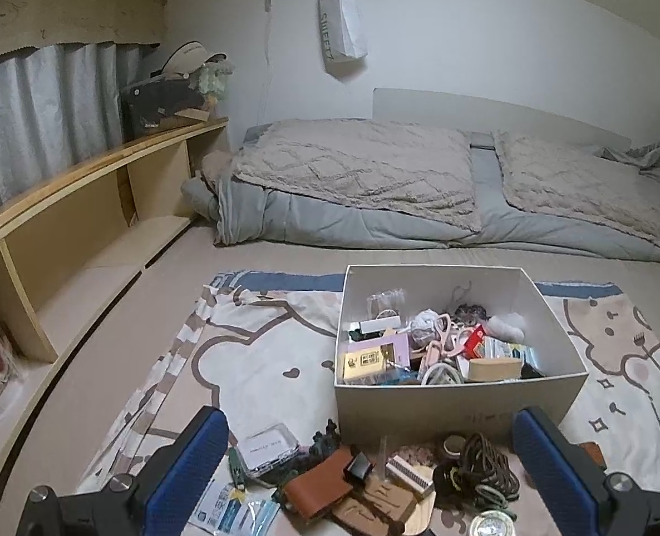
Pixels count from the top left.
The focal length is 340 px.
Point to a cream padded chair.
cream padded chair not found
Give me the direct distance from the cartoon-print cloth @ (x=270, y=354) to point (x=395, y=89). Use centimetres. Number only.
103.3
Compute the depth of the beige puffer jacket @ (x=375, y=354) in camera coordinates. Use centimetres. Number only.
no beige puffer jacket visible
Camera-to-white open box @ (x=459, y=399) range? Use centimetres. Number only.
32.5
